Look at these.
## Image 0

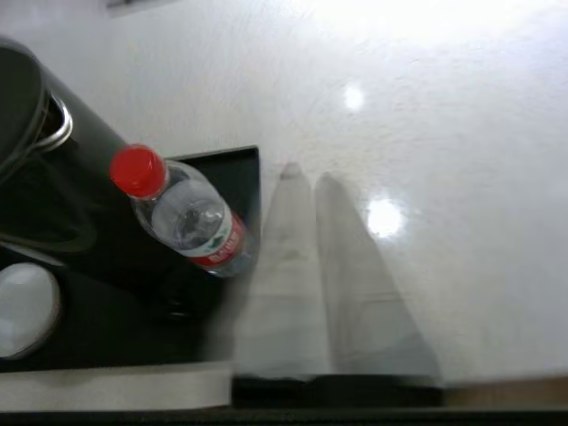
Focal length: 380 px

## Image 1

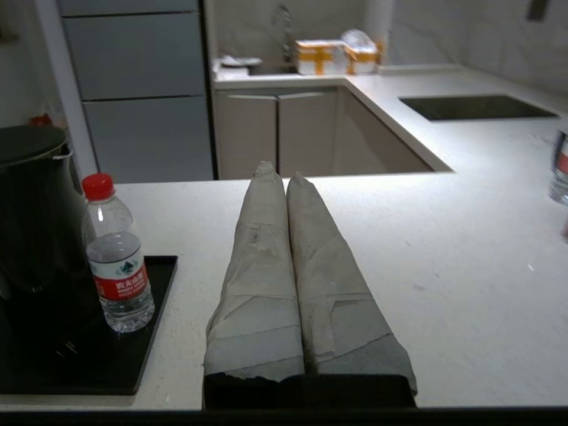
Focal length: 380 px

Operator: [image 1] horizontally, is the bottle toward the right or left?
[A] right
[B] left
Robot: B
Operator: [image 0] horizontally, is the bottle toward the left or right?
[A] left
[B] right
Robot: A
